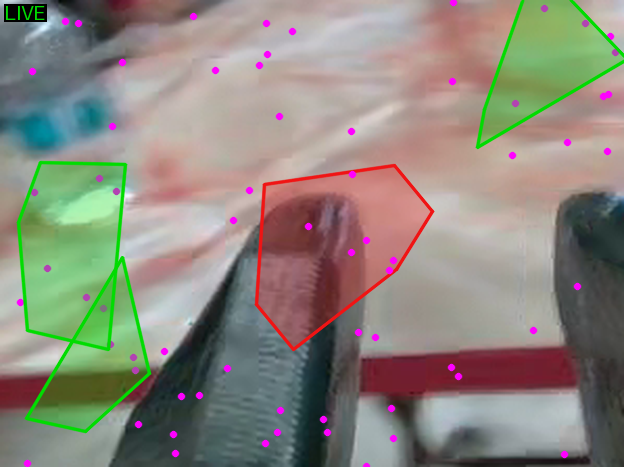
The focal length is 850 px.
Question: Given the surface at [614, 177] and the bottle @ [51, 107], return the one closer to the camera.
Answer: surface at [614, 177]

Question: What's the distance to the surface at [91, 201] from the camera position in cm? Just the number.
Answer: 47.3

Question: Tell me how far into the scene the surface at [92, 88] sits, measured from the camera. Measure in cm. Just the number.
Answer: 46.7

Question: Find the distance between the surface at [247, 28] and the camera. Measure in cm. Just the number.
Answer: 83.0

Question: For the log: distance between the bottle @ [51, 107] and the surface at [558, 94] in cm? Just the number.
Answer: 26.3

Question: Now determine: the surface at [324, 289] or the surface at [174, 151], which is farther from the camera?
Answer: surface at [174, 151]

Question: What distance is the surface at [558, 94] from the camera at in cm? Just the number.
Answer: 42.5

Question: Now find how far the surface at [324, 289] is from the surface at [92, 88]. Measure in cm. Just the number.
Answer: 42.1

